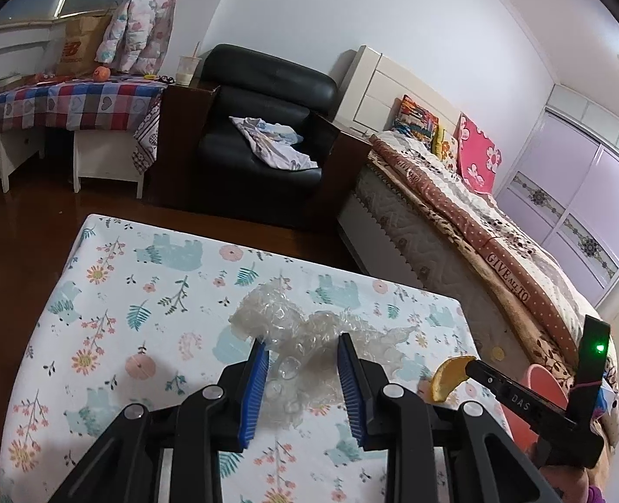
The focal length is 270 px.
viewer distance to the spot at pixel <483, 220> = 0.831 m.
the spot at pixel <375, 235> distance from viewpoint = 1.113 m.
camera range to the spot at pixel <174, 205> = 1.054 m.
true distance the spot at pixel <216, 420> to the spot at pixel <375, 235> = 1.100 m.
camera range to the spot at pixel <308, 325> = 0.132 m.
the spot at pixel <447, 71> / the spot at pixel <174, 205> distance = 2.146 m.
measured distance the spot at pixel <308, 325> to the spot at pixel <483, 220> = 0.962 m.
sensor-to-spot at pixel <216, 420> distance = 0.062 m.
